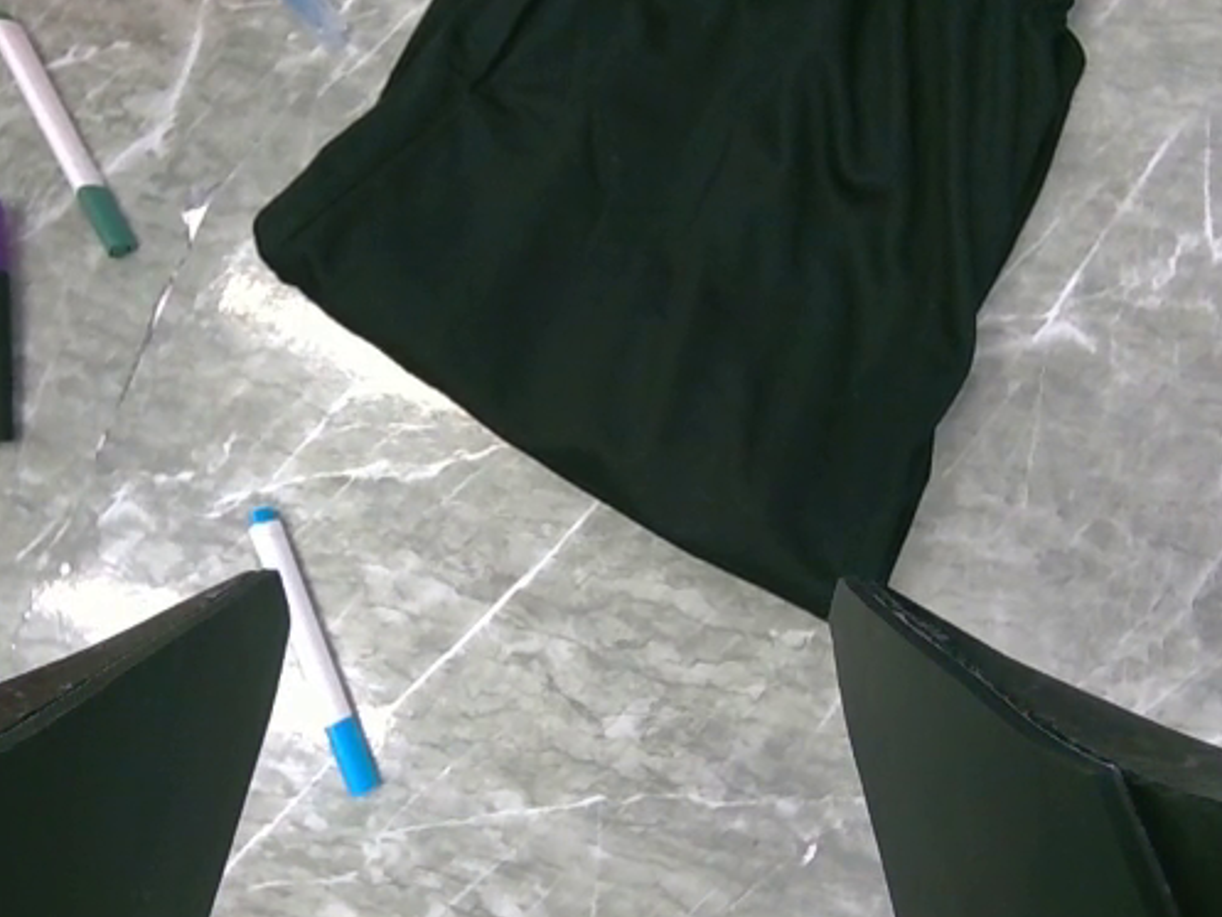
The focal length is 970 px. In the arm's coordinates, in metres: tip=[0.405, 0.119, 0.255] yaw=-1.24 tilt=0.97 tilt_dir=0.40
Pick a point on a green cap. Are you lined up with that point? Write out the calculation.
Green cap: pixel (102, 210)
Spot straight below the gripper: (637, 575)
Offset right in the picture ≈ -0.227 m
Offset up in the picture ≈ 0.154 m
Picture right, in the arm's axes = (cos(yaw), sin(yaw)) = (cos(-1.24), sin(-1.24)) = (0.325, -0.946)
Picture up, in the arm's axes = (-sin(yaw), cos(yaw)) = (0.946, 0.325)
Move = offset right × picture right + offset up × picture up = -0.227 × (0.325, -0.946) + 0.154 × (0.946, 0.325) = (0.072, 0.265) m
Goal = tip + move = (0.405, 0.119) + (0.072, 0.265) = (0.477, 0.384) m
Length of the move = √(0.072² + 0.265²) = 0.275 m
Lined up (within 0.02 m)? 0.275 ≥ 0.02, so no
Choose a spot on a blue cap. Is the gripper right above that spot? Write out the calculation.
Blue cap: pixel (357, 765)
Spot straight below the gripper: (637, 575)
Offset right in the picture ≈ -0.112 m
Offset up in the picture ≈ -0.077 m
Picture right, in the arm's axes = (cos(yaw), sin(yaw)) = (cos(-1.24), sin(-1.24)) = (0.325, -0.946)
Picture up, in the arm's axes = (-sin(yaw), cos(yaw)) = (0.946, 0.325)
Move = offset right × picture right + offset up × picture up = -0.112 × (0.325, -0.946) + (-0.077) × (0.946, 0.325) = (-0.109, 0.081) m
Goal = tip + move = (0.405, 0.119) + (-0.109, 0.081) = (0.296, 0.200) m
Length of the move = √((-0.109)² + 0.081²) = 0.136 m
Lined up (within 0.02 m)? 0.136 ≥ 0.02, so no
